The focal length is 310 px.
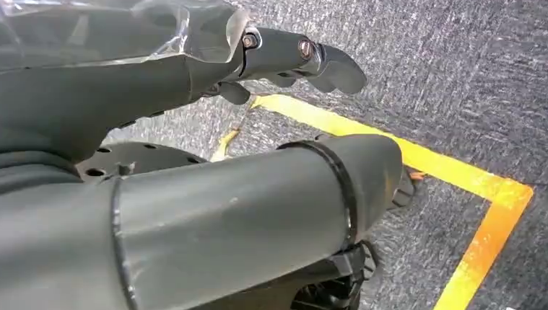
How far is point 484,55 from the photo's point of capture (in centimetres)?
52.5

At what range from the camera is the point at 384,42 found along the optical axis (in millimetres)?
620

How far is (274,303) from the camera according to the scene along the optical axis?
0.217 metres

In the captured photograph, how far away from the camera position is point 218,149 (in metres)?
0.899

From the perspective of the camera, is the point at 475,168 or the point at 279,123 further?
the point at 279,123

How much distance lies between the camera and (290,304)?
0.742 feet

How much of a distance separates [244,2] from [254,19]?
5.6 cm

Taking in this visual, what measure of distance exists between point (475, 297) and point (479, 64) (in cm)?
42.2

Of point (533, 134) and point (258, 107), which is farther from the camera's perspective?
point (258, 107)

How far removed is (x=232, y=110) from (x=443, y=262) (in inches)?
24.27

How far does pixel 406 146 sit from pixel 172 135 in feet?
2.327

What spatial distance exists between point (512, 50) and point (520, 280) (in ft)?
1.282

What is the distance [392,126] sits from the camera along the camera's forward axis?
0.623 meters

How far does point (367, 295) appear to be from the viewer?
0.678m

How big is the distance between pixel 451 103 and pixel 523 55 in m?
0.124

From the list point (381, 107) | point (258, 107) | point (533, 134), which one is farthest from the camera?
point (258, 107)

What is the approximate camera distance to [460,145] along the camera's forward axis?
55.5 centimetres

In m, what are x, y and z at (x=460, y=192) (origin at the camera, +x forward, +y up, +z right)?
(0.559, -0.070, 0.343)

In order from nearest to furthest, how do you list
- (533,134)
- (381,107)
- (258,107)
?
(533,134) < (381,107) < (258,107)

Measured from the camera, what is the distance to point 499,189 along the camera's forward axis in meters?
0.524

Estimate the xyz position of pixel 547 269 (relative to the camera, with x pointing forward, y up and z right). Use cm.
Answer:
(49.3, -18.9, 45.3)

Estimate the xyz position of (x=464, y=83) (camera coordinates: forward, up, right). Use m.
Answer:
(0.544, 0.127, 0.338)

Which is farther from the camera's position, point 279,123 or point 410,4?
point 279,123
